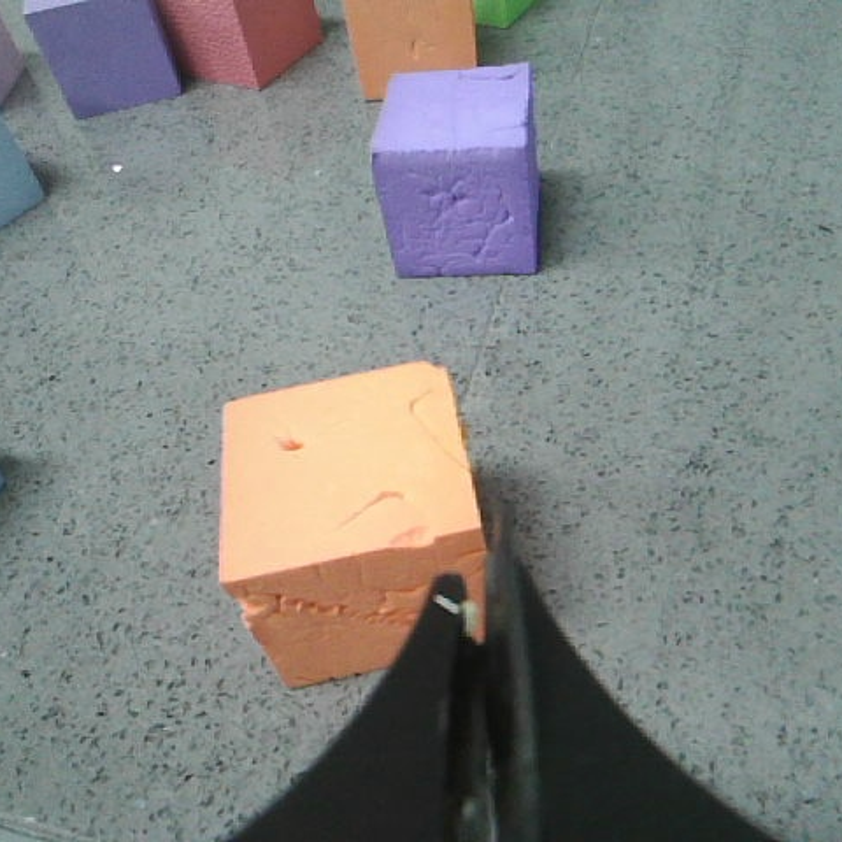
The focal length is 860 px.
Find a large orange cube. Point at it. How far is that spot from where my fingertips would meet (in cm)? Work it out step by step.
Where the fingertips would meet: pixel (488, 637), depth ≈ 11.7 cm
Large orange cube: pixel (349, 495), depth ≈ 21.5 cm
Ahead = object depth − fingertip depth = 21.5 − 11.7 = 9.8 cm
Right of the fingertips ≈ -3.2 cm
Down from the fingertips ≈ -0.8 cm
Total distance = √(ahead² + right² + down²) = √(9.8² + (-3.2)² + (-0.8)²) = 10.3 cm
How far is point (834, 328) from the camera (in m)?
0.315
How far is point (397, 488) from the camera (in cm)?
21.5
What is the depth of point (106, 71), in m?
0.469
